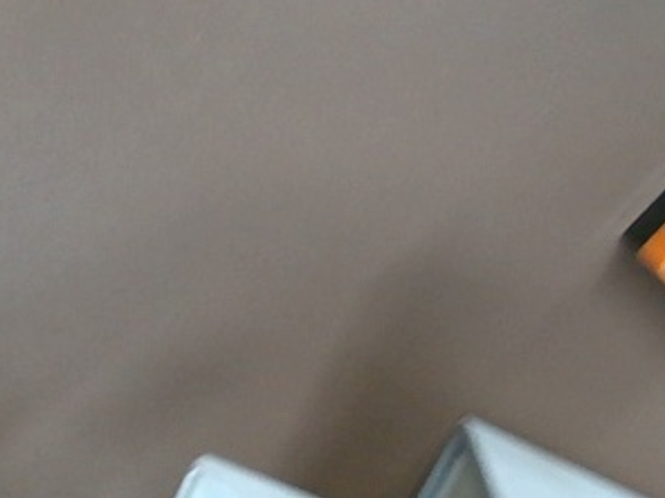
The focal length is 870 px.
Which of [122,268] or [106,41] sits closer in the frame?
[106,41]

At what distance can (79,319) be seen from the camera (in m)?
0.504

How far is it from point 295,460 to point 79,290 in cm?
16.3

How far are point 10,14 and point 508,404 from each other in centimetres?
35.4

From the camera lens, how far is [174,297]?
1.640ft

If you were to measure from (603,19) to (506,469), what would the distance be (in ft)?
0.799

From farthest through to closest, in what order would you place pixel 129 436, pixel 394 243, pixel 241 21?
pixel 129 436 > pixel 394 243 > pixel 241 21

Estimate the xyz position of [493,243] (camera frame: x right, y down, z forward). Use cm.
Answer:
(9.0, -0.3, 48.9)

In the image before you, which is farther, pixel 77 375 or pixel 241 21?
pixel 77 375

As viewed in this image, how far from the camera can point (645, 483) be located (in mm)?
527

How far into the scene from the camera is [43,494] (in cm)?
53.4

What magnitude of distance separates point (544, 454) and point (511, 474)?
7.3 cm

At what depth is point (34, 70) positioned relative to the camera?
467 mm

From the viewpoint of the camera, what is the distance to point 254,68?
466mm

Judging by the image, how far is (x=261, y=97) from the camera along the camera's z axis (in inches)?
18.49

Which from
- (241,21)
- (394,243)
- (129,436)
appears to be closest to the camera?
(241,21)

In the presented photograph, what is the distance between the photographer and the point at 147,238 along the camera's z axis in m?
0.491

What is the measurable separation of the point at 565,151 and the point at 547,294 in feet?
0.272

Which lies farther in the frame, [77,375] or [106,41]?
[77,375]

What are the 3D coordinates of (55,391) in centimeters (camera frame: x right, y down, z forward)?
(-16.5, 8.5, 51.7)

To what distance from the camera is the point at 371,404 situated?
1.693ft

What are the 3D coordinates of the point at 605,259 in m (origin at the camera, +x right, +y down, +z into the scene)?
(0.154, 0.006, 0.490)

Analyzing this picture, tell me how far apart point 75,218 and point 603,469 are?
1.134ft
